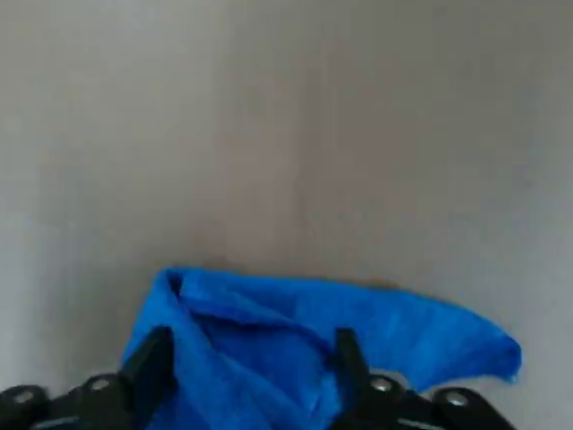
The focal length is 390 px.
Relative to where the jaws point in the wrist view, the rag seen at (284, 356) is 0.5 centimeters down.
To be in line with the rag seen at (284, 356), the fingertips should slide 1.2 centimeters to the right.
